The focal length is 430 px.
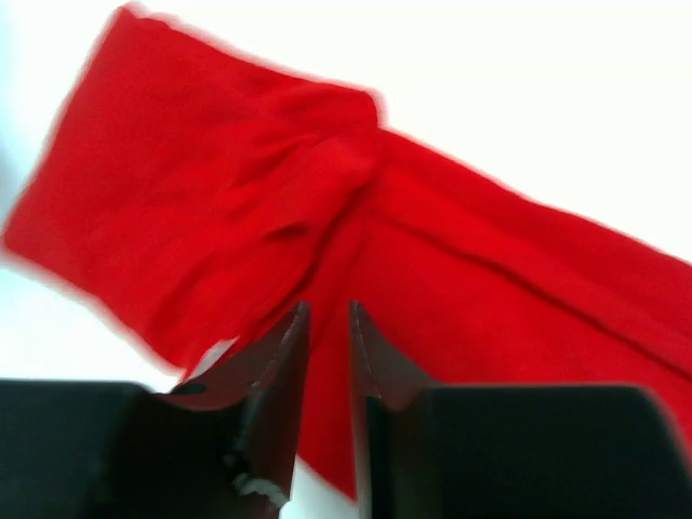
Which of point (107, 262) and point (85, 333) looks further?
point (85, 333)

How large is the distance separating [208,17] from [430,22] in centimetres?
13.2

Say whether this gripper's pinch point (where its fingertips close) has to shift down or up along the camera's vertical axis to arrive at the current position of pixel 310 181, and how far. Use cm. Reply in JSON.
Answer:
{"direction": "up", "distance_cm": 5.7}

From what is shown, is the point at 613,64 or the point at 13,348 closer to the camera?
the point at 613,64

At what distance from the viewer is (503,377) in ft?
0.681

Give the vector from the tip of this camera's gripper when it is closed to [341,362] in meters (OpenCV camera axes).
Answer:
(0.004, 0.034, 0.073)

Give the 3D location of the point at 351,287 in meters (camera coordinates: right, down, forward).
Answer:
(0.003, 0.011, 0.223)

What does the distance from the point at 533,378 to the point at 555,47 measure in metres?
0.172

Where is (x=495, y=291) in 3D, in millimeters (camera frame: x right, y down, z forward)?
(74, 13, 209)

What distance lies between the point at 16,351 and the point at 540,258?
1.018 feet

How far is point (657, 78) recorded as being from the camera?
0.698 feet

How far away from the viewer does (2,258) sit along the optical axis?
0.266 metres

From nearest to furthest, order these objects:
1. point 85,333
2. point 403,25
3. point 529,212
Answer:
1. point 529,212
2. point 403,25
3. point 85,333

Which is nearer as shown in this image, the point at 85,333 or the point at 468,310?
the point at 468,310

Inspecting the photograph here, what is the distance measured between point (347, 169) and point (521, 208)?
87 millimetres

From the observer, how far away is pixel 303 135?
0.206 meters

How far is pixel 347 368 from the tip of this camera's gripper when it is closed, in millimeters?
81

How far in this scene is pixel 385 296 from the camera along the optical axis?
219mm

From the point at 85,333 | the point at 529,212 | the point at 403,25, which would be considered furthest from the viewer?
the point at 85,333

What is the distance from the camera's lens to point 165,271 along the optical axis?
0.214m

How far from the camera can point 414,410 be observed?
0.046 m

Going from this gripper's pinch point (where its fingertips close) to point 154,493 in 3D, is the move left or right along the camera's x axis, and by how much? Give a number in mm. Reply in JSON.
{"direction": "left", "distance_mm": 16}

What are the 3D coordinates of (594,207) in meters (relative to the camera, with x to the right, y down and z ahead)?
(0.127, -0.030, 0.215)

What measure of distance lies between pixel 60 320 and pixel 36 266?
0.041 metres

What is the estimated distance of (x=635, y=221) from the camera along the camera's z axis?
0.211 metres

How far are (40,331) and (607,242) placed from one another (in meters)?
0.324

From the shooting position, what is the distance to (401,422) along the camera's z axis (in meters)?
0.053
